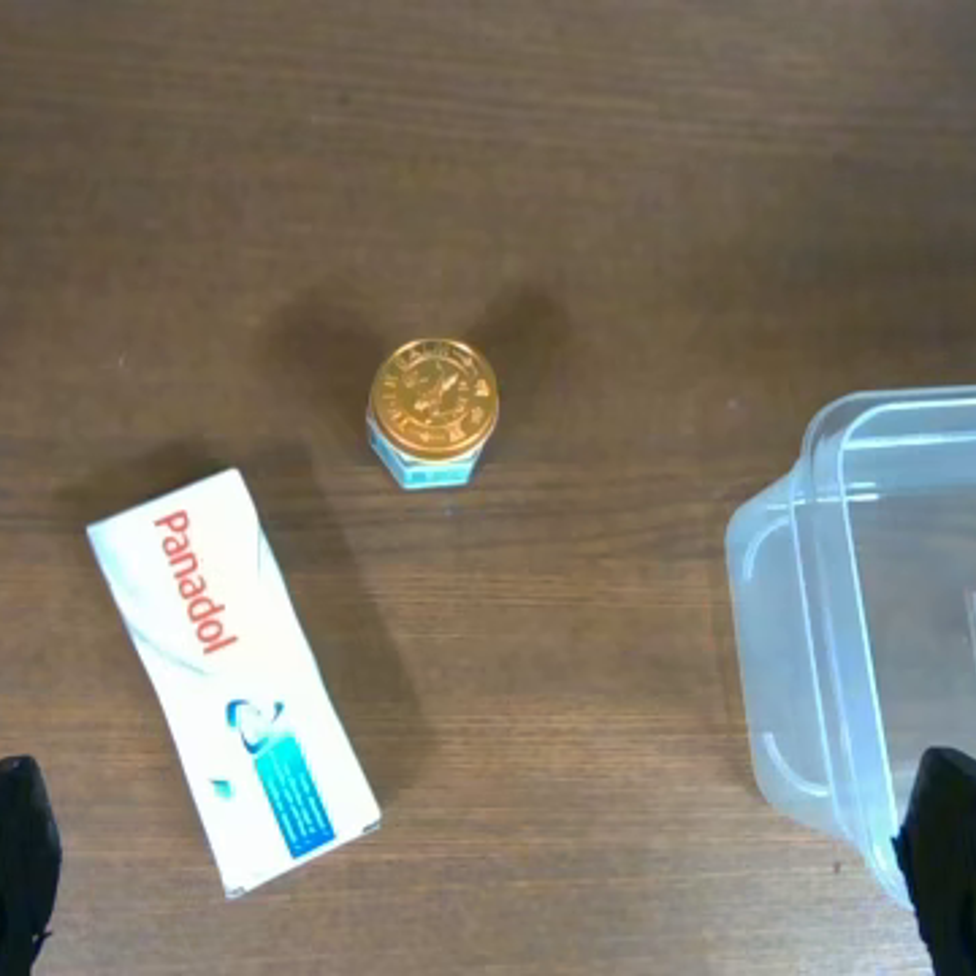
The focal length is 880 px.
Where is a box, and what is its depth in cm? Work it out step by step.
Pixel: (188, 557)
Endpoints: (160, 500), (305, 859)
Span in pixels = √((305 - 160)² + (859 - 500)²) = 387 px
Physical span ≈ 11.9 cm
Depth = focal length × physical span / span in pixels = 880 × 11.9 / 387 = 27.1 cm
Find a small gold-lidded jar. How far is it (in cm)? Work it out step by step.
Pixel: (435, 389)
Endpoints: (367, 414), (497, 414)
Span in pixels = 497 - 367 = 130 px
Physical span ≈ 4.1 cm
Depth = focal length × physical span / span in pixels = 880 × 4.1 / 130 = 27.8 cm
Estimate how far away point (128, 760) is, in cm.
28.7
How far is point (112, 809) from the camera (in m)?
0.28
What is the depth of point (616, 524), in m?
0.32
